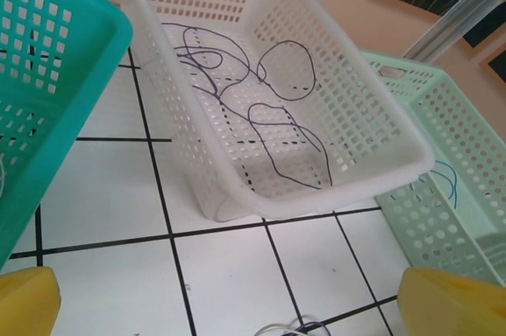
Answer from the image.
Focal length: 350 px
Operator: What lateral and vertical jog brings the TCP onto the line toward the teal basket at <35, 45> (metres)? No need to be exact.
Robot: left: 0.15; up: 0.03
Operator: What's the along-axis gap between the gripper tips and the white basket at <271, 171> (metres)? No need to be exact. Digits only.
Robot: 0.27
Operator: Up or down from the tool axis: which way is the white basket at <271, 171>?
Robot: down
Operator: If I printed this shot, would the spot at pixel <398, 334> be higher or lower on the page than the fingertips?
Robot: lower
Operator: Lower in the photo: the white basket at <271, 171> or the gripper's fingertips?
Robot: the gripper's fingertips
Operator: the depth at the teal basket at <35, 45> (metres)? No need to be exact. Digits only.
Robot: 0.28
